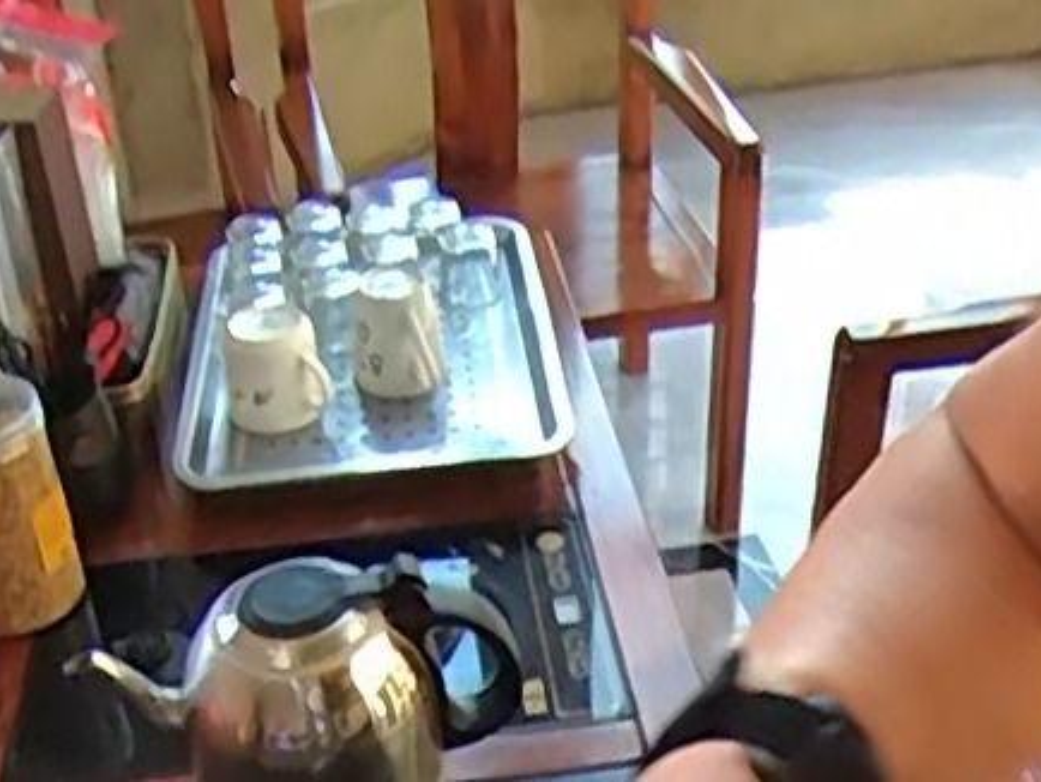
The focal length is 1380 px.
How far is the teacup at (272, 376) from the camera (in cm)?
103.7
